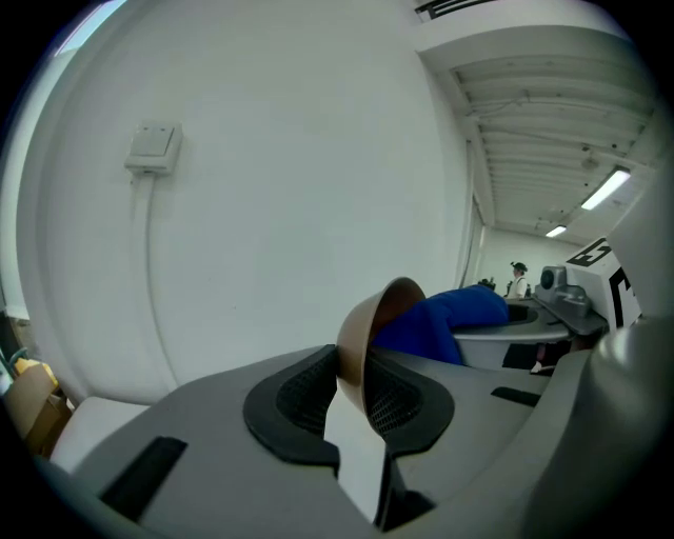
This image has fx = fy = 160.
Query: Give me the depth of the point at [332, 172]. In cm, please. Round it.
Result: Roughly 36 cm
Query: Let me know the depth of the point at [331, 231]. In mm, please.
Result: Roughly 401 mm
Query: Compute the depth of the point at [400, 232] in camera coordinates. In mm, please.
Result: Roughly 597 mm
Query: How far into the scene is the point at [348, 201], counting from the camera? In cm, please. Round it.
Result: Roughly 41 cm
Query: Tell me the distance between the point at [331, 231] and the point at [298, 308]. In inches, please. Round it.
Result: Roughly 9 in
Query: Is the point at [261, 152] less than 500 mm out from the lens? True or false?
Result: True
